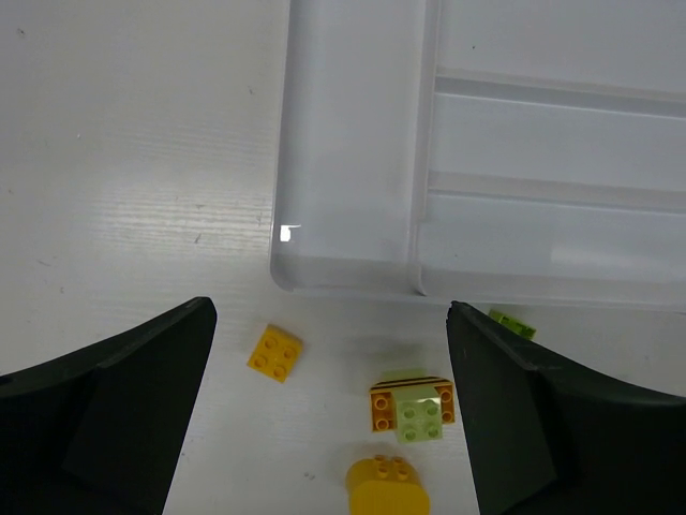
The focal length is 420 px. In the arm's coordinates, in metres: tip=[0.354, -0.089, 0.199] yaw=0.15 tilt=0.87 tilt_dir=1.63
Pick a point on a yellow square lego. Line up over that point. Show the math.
Yellow square lego: pixel (277, 351)
Going straight down, the gripper lands at: (311, 277)
Offset right in the image ≈ -0.025 m
Offset up in the image ≈ -0.055 m
Image right, in the arm's axes = (cos(yaw), sin(yaw)) = (cos(0.15), sin(0.15)) = (0.989, 0.149)
Image up, in the arm's axes = (-sin(yaw), cos(yaw)) = (-0.149, 0.989)
Move = offset right × image right + offset up × image up = -0.025 × (0.989, 0.149) + (-0.055) × (-0.149, 0.989) = (-0.017, -0.058) m
Target = tip + move = (0.354, -0.089) + (-0.017, -0.058) = (0.337, -0.147) m
Length of the move = √((-0.017)² + (-0.058)²) = 0.060 m
Lined up already (within 0.02 m)? 0.060 ≥ 0.02, so no
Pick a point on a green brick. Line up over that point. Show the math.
Green brick: pixel (418, 402)
Going straight down, the gripper lands at: (311, 277)
Offset right in the image ≈ 0.073 m
Offset up in the image ≈ -0.083 m
Image right, in the arm's axes = (cos(yaw), sin(yaw)) = (cos(0.15), sin(0.15)) = (0.989, 0.149)
Image up, in the arm's axes = (-sin(yaw), cos(yaw)) = (-0.149, 0.989)
Move = offset right × image right + offset up × image up = 0.073 × (0.989, 0.149) + (-0.083) × (-0.149, 0.989) = (0.085, -0.071) m
Target = tip + move = (0.354, -0.089) + (0.085, -0.071) = (0.439, -0.160) m
Length of the move = √(0.085² + (-0.071)²) = 0.111 m
Lined up already (within 0.02 m)? 0.111 ≥ 0.02, so no
